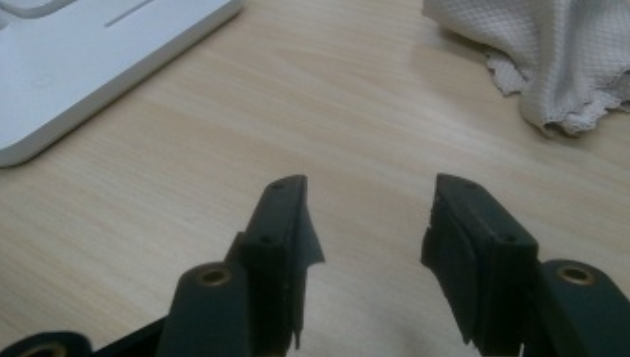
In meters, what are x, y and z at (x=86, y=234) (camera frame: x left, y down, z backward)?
(0.086, 0.021, -0.159)

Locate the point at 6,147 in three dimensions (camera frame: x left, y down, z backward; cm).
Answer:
(12.5, -1.3, -17.3)

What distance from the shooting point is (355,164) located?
173 millimetres

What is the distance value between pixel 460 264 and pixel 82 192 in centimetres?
15.4

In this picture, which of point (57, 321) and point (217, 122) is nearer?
point (57, 321)

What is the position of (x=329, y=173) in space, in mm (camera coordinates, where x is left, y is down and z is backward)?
(-6, -2, -171)

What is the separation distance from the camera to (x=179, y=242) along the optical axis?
15.4cm

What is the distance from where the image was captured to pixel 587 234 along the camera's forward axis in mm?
144

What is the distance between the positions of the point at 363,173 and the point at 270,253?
103mm

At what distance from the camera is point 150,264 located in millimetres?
148

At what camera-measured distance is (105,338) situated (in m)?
0.13

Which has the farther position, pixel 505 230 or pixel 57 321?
pixel 57 321

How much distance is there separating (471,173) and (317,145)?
6.6cm

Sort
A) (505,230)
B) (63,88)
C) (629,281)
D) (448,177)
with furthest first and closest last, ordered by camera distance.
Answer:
(63,88) > (629,281) > (448,177) > (505,230)

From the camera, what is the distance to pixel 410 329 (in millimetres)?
127

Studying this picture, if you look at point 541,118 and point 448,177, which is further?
point 541,118

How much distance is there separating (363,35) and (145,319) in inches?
7.22

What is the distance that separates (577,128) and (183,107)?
178mm

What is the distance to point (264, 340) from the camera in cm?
7.5

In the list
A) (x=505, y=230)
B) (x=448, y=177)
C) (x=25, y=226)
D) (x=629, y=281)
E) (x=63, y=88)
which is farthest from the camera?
(x=63, y=88)

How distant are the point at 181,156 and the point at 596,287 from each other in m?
0.16

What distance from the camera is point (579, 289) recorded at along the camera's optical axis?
0.200 ft

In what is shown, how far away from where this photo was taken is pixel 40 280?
0.484 feet
